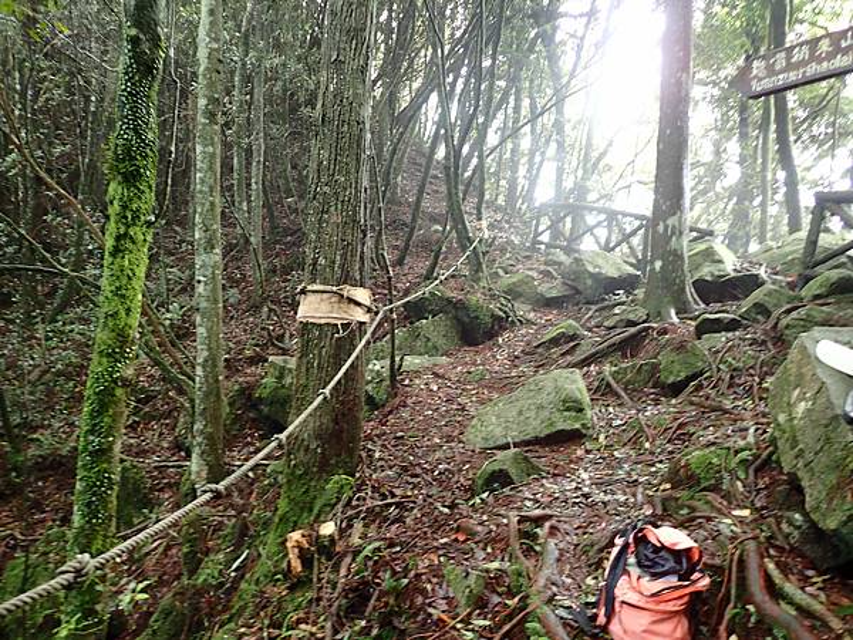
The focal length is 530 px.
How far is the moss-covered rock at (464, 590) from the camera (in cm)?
288.7
